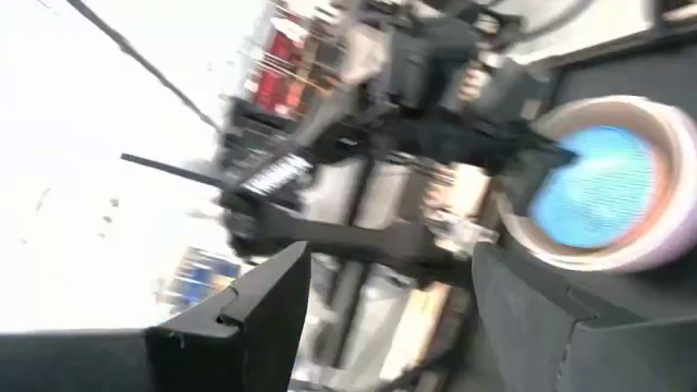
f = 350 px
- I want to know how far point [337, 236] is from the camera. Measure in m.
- Roughly 0.561 m from the viewpoint.
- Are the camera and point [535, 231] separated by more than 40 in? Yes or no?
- No
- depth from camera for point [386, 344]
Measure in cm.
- It's 80.2 cm away.
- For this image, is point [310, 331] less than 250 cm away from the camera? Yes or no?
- Yes
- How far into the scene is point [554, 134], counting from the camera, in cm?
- About 40.7 cm.
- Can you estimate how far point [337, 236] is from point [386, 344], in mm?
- Around 378 mm, point to point.
